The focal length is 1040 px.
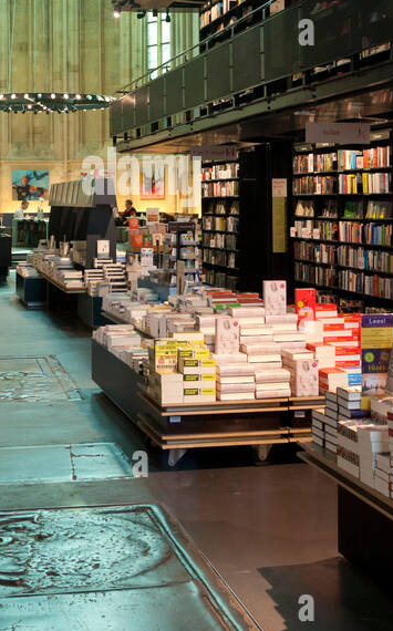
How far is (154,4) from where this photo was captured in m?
21.0

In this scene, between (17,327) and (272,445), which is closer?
(272,445)

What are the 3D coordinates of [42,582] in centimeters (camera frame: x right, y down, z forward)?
(-69, 118, 471)

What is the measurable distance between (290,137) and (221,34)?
2196mm

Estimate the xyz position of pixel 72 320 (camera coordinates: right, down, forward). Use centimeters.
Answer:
(-185, 6, 1545)

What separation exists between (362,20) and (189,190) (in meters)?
24.8

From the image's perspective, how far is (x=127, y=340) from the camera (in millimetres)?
8701

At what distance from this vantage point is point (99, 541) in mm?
5261

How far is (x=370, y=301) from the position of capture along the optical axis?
1278cm

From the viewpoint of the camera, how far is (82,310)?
14.9 m

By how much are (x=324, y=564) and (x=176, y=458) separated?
1918 millimetres

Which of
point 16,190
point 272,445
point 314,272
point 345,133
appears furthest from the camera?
point 16,190

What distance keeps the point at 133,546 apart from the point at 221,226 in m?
14.3

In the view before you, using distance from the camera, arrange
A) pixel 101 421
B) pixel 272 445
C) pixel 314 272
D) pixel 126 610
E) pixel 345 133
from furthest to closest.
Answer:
1. pixel 314 272
2. pixel 345 133
3. pixel 101 421
4. pixel 272 445
5. pixel 126 610

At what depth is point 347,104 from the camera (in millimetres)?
10585

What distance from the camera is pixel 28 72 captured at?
37636mm

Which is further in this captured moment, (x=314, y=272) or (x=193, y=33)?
(x=193, y=33)

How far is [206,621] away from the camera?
4.27 m

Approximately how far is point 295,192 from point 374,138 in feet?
9.41

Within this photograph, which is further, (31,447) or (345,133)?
(345,133)

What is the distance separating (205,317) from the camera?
7.51 m

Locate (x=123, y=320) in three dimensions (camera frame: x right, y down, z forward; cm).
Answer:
(-76, 4, 1085)

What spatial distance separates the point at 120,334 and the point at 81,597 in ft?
14.7
